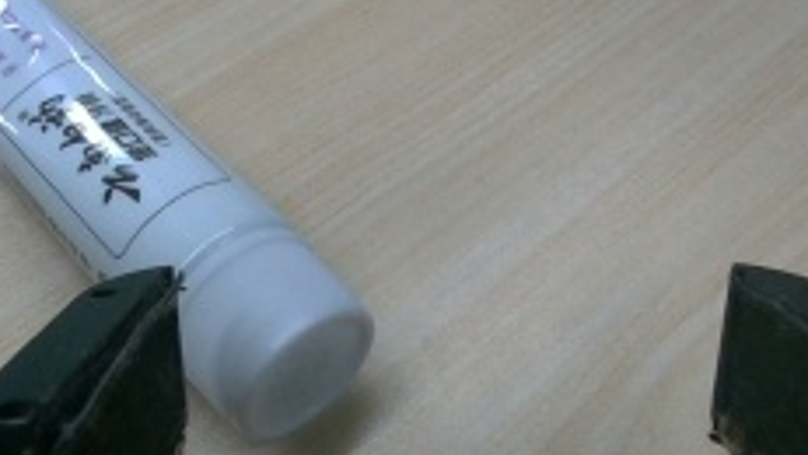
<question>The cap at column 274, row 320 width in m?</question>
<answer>0.030m.</answer>
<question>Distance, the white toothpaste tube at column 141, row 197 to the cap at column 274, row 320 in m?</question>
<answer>0.031m.</answer>
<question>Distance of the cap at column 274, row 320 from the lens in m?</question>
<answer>0.110m.</answer>
